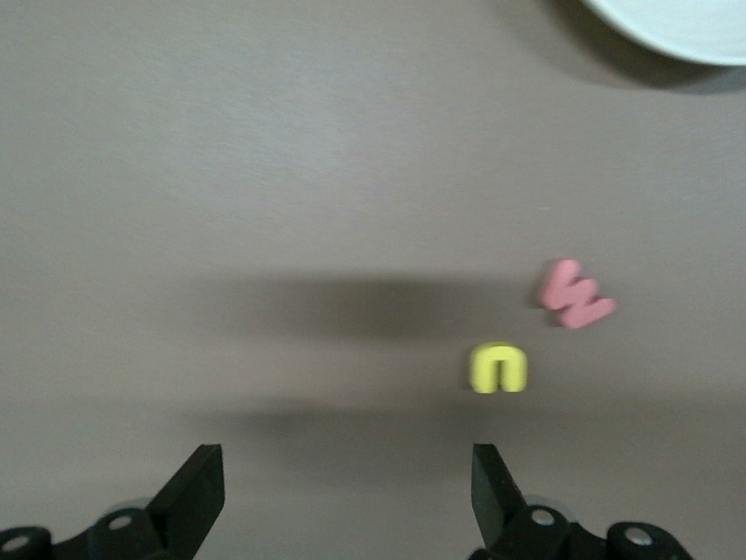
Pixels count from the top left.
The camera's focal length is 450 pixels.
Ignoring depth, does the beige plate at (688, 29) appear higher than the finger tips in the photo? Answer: yes
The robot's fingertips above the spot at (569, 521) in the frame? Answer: yes
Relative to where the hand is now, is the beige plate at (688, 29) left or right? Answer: right
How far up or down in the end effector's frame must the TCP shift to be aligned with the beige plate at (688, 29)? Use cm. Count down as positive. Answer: -16.6
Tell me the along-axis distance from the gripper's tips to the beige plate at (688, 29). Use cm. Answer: 3.8
